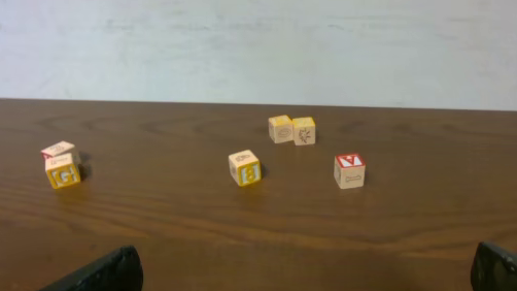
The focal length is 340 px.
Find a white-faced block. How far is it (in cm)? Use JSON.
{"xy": [61, 167], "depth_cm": 40.8}
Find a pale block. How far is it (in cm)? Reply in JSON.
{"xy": [244, 162], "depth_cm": 39.5}
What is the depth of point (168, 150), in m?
0.488
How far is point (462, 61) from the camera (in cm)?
53.3
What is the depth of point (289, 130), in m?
0.484
